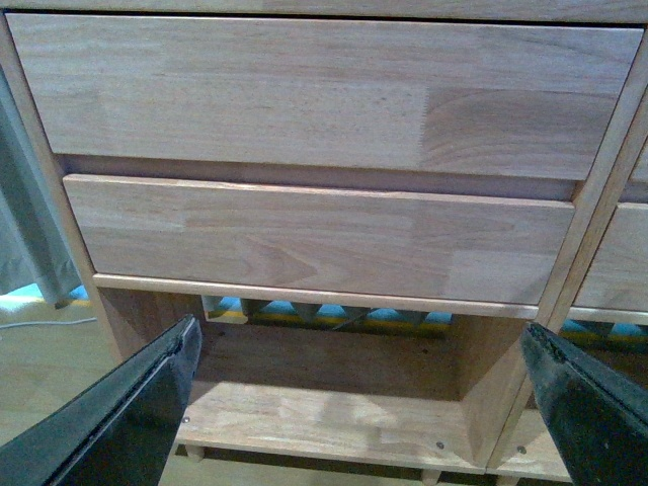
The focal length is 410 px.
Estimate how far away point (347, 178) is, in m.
0.410
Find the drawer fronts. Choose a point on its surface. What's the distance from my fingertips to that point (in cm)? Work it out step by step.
Where the fingertips would meet: at (359, 333), depth: about 10.2 cm
Drawer fronts: at (304, 238), depth: about 44.7 cm
Ahead = object depth - fingertip depth = 44.7 - 10.2 = 34.5 cm
Right of the fingertips: about -3.0 cm
Down from the fingertips: about -3.3 cm
Distance = sqrt(ahead^2 + right^2 + down^2) = sqrt(34.5^2 + (-3.0)^2 + (-3.3)^2) = 34.8 cm
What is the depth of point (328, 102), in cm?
36.3
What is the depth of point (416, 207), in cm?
41.1
